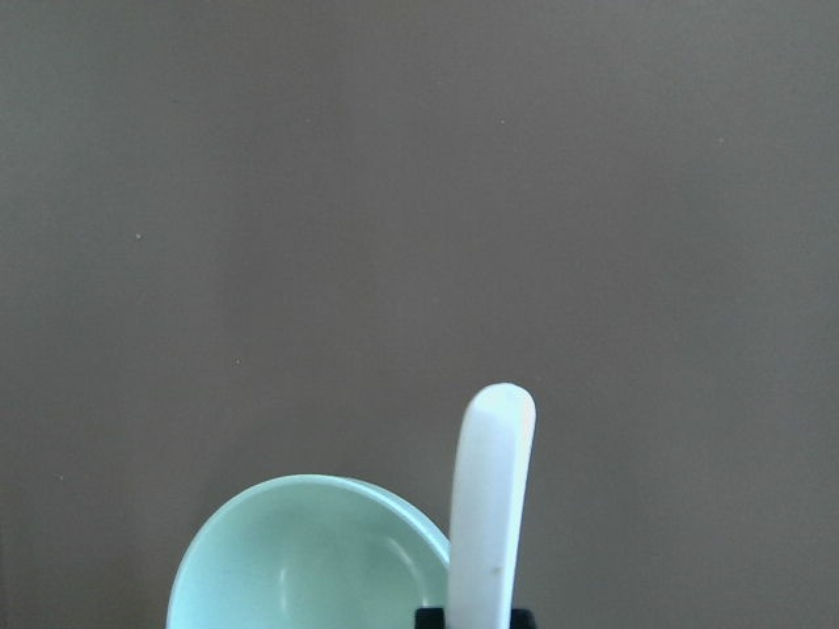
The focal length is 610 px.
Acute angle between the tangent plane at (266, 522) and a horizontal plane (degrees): 58 deg
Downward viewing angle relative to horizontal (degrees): 72 deg
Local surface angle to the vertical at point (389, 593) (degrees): 85 deg
